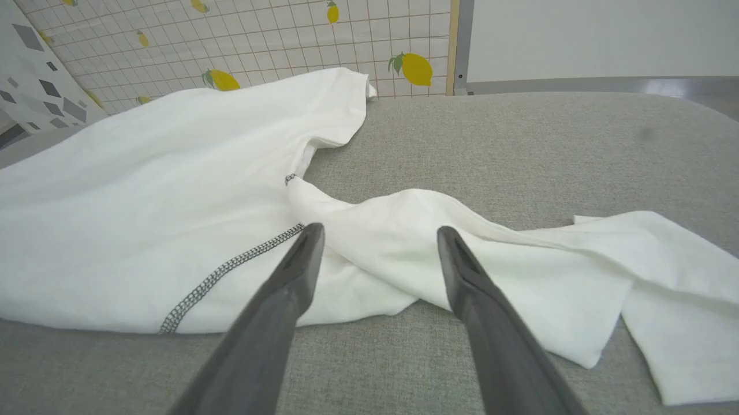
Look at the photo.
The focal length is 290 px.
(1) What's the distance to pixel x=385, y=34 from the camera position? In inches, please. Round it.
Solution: 28 inches
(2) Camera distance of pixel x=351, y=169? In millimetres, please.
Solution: 241 millimetres
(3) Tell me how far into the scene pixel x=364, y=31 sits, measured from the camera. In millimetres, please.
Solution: 716 millimetres
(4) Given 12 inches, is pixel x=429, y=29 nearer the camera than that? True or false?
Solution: false
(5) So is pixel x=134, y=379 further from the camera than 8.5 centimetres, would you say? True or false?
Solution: true
